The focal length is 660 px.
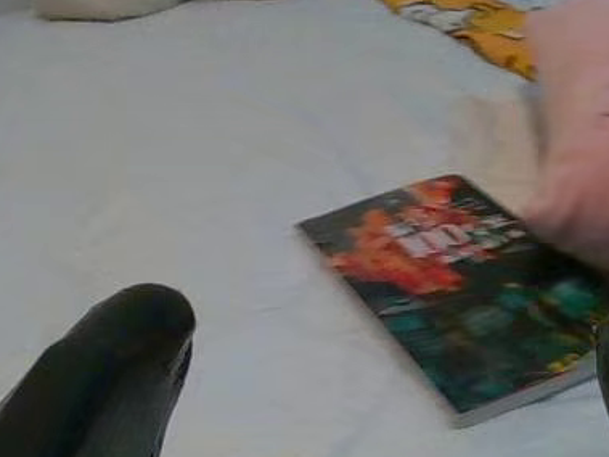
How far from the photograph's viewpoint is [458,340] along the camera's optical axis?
352mm

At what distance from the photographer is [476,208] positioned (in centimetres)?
46.1

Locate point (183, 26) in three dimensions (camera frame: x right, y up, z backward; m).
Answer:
(-0.176, 0.294, -0.994)

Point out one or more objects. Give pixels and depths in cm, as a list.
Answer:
- book [461,287]: 38.9 cm

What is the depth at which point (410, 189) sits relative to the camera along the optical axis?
0.489 m

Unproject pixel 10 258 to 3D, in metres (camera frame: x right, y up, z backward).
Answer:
(-0.204, -0.021, -0.467)

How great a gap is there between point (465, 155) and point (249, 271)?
9.76 inches

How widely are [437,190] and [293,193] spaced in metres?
0.116

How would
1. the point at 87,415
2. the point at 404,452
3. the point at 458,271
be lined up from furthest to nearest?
1. the point at 458,271
2. the point at 404,452
3. the point at 87,415

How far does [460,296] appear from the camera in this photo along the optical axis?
38.2 cm

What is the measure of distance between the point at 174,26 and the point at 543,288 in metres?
0.770

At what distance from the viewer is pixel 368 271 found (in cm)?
41.0

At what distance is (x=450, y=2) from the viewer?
3.442 feet

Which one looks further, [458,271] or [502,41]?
[502,41]

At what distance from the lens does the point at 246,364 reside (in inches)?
14.00

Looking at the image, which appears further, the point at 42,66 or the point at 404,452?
the point at 42,66

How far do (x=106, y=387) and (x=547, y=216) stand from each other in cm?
33.7

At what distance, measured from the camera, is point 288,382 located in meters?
0.343
